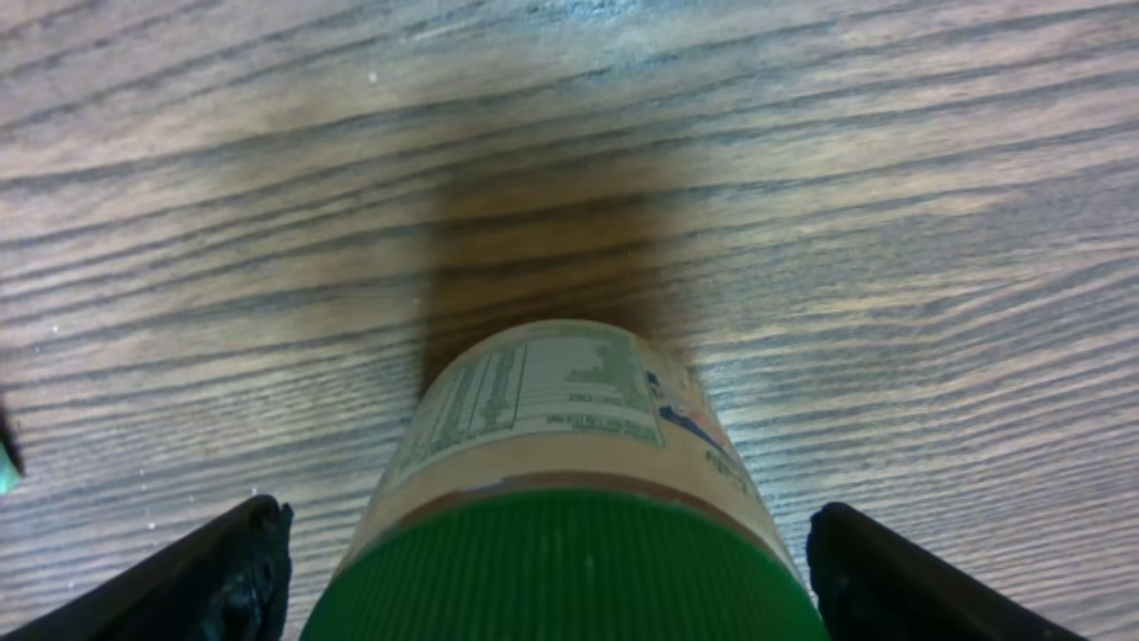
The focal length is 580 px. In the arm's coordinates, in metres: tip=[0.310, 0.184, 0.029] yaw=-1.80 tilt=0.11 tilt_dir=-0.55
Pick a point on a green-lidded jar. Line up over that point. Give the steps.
Green-lidded jar: at (566, 524)
Going straight down, the gripper lands at: (558, 421)
Error right in the picture ≈ 0.000 m
Error up in the picture ≈ 0.024 m (as if seen from straight overhead; perspective puts the point's pixel below the landing spot)
Picture right, in the arm's axes = (cos(yaw), sin(yaw)) = (cos(-1.80), sin(-1.80)) = (-0.227, -0.974)
Picture up, in the arm's axes = (-sin(yaw), cos(yaw)) = (0.974, -0.227)
Move = error right × picture right + error up × picture up = 0.000 × (-0.227, -0.974) + 0.024 × (0.974, -0.227) = (0.023, -0.005) m
Goal = tip + move = (0.310, 0.184) + (0.023, -0.005) = (0.333, 0.179) m
Length of the move = √(0.023² + (-0.005)²) = 0.024 m
Lined up to begin with (within 0.02 m)? 0.024 ≥ 0.02, so no
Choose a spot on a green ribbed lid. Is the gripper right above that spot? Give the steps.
Green ribbed lid: at (543, 563)
Going straight down, the gripper lands at: (558, 421)
Error right in the picture ≈ -0.003 m
Error up in the picture ≈ 0.023 m (as if seen from straight overhead; perspective puts the point's pixel below the landing spot)
Picture right, in the arm's axes = (cos(yaw), sin(yaw)) = (cos(-1.80), sin(-1.80)) = (-0.227, -0.974)
Picture up, in the arm's axes = (-sin(yaw), cos(yaw)) = (0.974, -0.227)
Move = error right × picture right + error up × picture up = -0.003 × (-0.227, -0.974) + 0.023 × (0.974, -0.227) = (0.023, -0.002) m
Goal = tip + move = (0.310, 0.184) + (0.023, -0.002) = (0.333, 0.182) m
Length of the move = √(0.023² + (-0.002)²) = 0.023 m
Lined up (within 0.02 m)? 0.023 ≥ 0.02, so no
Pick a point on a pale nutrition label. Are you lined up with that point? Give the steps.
Pale nutrition label: at (556, 381)
Going straight down, the gripper lands at: (558, 421)
Error right in the picture ≈ -0.001 m
Error up in the picture ≈ 0.026 m
Picture right, in the arm's axes = (cos(yaw), sin(yaw)) = (cos(-1.80), sin(-1.80)) = (-0.227, -0.974)
Picture up, in the arm's axes = (-sin(yaw), cos(yaw)) = (0.974, -0.227)
Move = error right × picture right + error up × picture up = -0.001 × (-0.227, -0.974) + 0.026 × (0.974, -0.227) = (0.026, -0.005) m
Goal = tip + move = (0.310, 0.184) + (0.026, -0.005) = (0.336, 0.179) m
Length of the move = √(0.026² + (-0.005)²) = 0.026 m
Lined up (within 0.02 m)? 0.026 ≥ 0.02, so no
